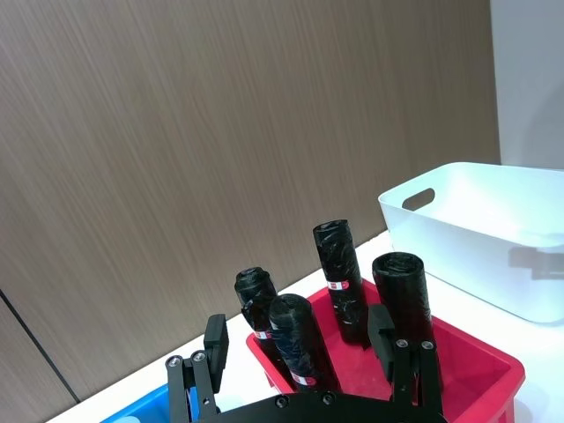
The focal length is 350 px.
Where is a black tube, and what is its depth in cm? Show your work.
Position in the image: (333, 238)
Opposite edges: (328, 288), (362, 280)
Size in the image = √((362 − 328)² + (288 − 280)²) = 35 px
Real size ≈ 4.4 cm
Distance = focal length × real size / size in the image = 350 × 4.4 / 35 = 44.0 cm
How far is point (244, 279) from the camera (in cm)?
38.0
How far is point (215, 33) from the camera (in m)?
0.508
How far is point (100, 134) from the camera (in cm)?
46.5
